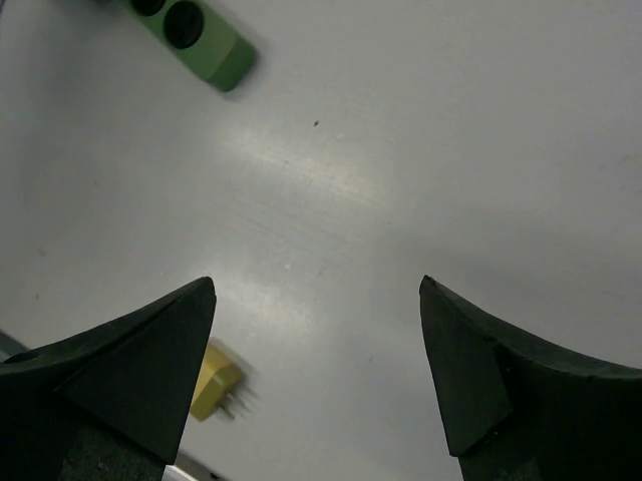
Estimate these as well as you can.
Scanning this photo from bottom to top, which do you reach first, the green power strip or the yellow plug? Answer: the yellow plug
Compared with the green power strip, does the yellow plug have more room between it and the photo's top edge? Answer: yes
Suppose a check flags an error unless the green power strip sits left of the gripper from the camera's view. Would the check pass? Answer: yes
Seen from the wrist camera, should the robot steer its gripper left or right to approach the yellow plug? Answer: left
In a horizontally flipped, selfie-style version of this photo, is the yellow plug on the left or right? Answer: right
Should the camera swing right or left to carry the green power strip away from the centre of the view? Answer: right
